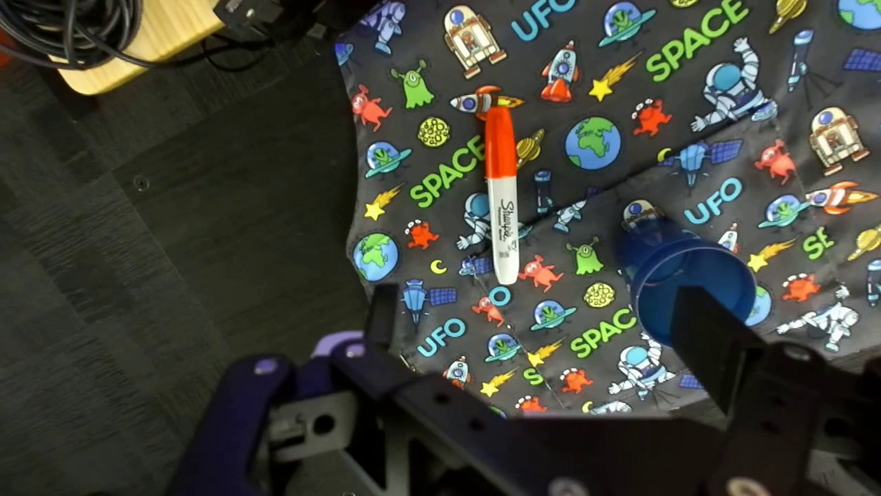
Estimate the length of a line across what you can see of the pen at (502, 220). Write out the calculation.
Actual size ≈ 13.9 cm
Opposite edges: (500, 106), (504, 284)
Apparent size = √((504 - 500)² + (284 - 106)²) = 178 px
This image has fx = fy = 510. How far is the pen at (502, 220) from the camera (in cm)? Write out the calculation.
Depth = focal length · actual size / apparent size = 510 · 13.9 / 178 = 39.8 cm
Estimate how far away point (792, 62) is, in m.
0.349
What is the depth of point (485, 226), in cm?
40.2
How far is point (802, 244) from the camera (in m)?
0.390
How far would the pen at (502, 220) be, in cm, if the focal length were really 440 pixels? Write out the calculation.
Depth = focal length · actual size / apparent size = 440 · 13.9 / 178 = 34.4 cm
